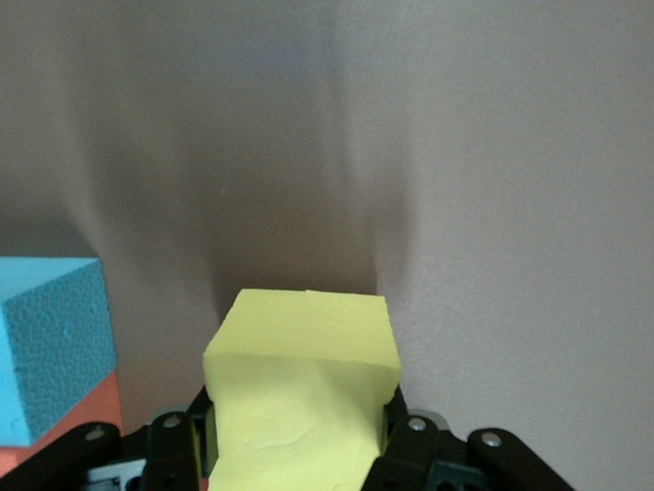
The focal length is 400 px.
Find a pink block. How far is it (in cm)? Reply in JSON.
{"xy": [100, 406], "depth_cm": 19.4}
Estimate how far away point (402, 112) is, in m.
0.17
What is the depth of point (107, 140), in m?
0.18
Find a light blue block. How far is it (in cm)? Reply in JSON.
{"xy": [57, 352], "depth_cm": 16.2}
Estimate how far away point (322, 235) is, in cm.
18.3
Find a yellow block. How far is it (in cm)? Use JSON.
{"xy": [302, 363], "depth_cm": 12.3}
